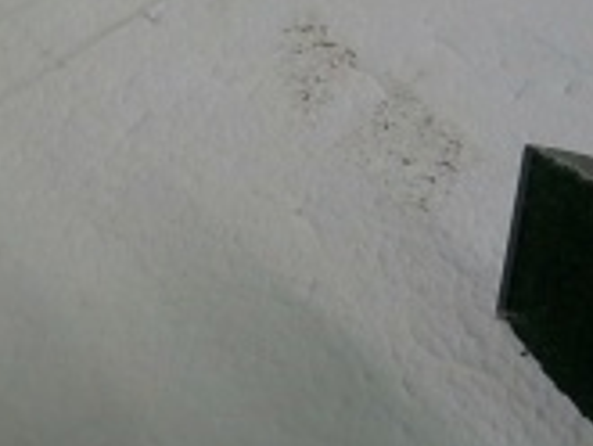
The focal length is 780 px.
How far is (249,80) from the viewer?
16.6 cm

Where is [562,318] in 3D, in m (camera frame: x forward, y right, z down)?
(0.096, 0.028, 0.010)

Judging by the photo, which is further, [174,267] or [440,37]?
[440,37]

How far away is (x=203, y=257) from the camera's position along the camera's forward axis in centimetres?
14.3

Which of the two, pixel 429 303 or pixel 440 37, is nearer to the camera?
pixel 429 303

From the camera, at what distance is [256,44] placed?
17.2 centimetres

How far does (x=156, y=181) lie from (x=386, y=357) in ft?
0.171

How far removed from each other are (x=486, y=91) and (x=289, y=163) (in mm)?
45

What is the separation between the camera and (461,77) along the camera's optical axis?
6.80 inches

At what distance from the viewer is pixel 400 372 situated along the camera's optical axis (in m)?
0.137

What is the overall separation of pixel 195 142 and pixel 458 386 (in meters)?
0.064

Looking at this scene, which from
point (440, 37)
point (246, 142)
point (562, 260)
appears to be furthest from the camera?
point (440, 37)

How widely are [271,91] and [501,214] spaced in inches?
1.96

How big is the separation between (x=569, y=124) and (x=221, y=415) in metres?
0.092

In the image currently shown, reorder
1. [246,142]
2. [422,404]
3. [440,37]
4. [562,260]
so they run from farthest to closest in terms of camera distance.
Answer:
[440,37], [246,142], [422,404], [562,260]

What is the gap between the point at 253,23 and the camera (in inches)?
6.89

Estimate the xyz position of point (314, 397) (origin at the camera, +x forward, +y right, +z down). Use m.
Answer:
(0.133, 0.002, 0.028)

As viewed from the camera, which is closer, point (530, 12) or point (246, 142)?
point (246, 142)

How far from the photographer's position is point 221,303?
0.456ft

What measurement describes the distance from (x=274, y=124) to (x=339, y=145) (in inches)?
0.53

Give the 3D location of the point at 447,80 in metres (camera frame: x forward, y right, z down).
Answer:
(0.172, 0.030, -0.030)

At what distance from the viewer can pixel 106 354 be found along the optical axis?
0.431 feet

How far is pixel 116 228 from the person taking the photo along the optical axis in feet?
0.472
